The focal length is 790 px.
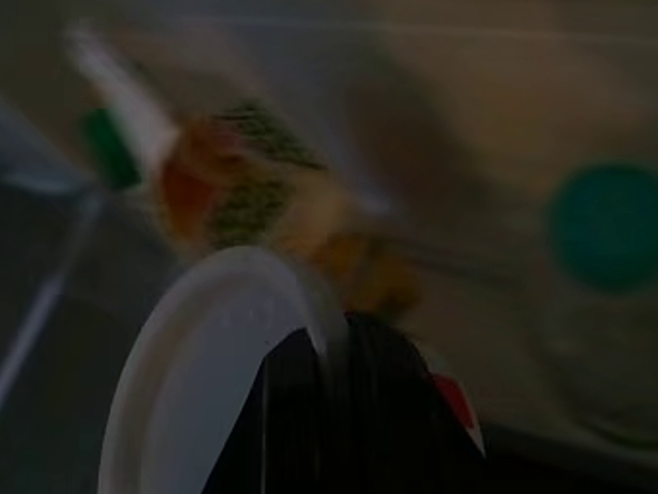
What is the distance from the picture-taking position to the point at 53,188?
567 mm

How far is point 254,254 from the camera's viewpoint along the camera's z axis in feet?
0.429

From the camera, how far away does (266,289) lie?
132mm

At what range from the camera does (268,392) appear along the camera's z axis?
0.290 ft

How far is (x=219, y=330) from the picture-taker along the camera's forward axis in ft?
0.480

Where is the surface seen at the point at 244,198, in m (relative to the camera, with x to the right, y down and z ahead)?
(-0.029, -0.017, 0.268)

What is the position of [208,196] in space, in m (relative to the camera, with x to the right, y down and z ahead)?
(-0.040, -0.017, 0.257)

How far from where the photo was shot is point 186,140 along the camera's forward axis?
0.240m

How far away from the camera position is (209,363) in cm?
14.7

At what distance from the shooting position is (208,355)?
14.8 cm

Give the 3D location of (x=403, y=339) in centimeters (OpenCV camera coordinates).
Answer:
(0.9, 1.1, 9.6)

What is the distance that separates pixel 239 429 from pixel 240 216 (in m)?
0.188

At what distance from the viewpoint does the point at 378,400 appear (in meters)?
0.084
